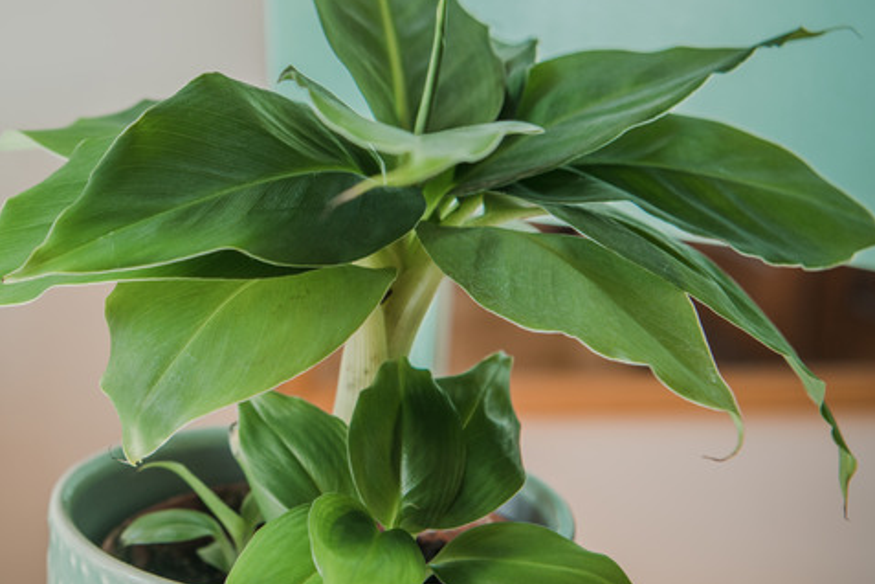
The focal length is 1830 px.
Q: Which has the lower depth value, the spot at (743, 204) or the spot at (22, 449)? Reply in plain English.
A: The nearer one is the spot at (743, 204).
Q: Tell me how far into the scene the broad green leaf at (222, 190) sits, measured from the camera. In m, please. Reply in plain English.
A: I'd estimate 0.7 m.
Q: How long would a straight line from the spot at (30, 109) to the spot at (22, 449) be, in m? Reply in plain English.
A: approx 0.3 m
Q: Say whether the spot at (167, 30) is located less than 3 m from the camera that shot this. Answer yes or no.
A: Yes.
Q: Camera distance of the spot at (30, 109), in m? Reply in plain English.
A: Its depth is about 1.5 m.
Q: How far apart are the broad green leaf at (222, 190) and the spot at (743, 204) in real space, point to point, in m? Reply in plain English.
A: About 0.2 m.
